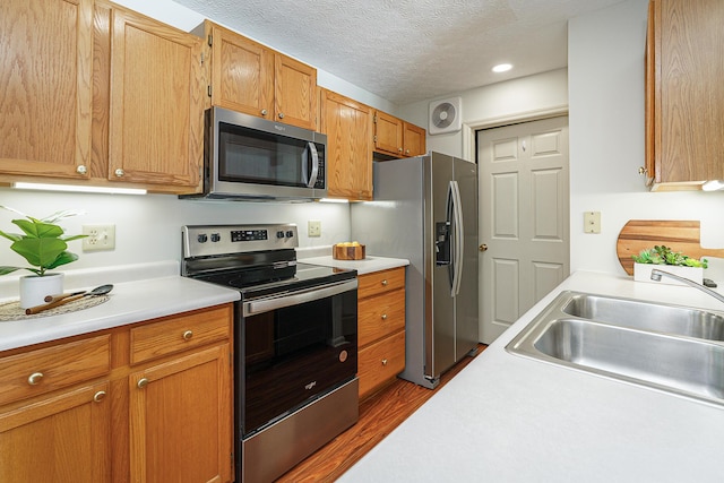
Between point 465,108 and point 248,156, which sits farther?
point 465,108

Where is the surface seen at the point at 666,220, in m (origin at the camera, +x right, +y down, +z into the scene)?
(1.53, -0.11, 1.75)

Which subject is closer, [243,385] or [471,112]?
[243,385]

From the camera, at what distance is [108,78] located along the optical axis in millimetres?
1392

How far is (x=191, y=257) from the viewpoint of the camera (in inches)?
73.7

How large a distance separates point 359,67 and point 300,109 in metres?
0.85

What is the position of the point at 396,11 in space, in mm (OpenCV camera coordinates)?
(194, -1290, 1964)

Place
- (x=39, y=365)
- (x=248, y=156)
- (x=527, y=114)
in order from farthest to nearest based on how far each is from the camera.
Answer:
(x=527, y=114) > (x=248, y=156) > (x=39, y=365)

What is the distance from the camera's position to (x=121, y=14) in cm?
141

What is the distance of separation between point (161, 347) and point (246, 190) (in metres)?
0.82

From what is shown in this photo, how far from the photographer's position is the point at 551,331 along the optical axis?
102cm

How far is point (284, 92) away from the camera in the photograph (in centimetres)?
202

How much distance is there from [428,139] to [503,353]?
2.89 meters

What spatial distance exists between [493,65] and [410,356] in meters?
2.28

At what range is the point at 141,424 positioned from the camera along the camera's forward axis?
4.02 feet

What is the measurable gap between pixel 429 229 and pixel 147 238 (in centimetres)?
170

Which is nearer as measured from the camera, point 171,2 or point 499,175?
point 171,2

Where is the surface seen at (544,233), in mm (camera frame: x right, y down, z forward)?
(1523, -66, 2914)

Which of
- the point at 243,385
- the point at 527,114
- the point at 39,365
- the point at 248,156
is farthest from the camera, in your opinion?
the point at 527,114

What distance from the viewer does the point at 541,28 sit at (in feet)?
7.06

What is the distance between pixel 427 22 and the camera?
207 centimetres

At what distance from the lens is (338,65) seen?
2645 millimetres

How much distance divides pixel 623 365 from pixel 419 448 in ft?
2.88
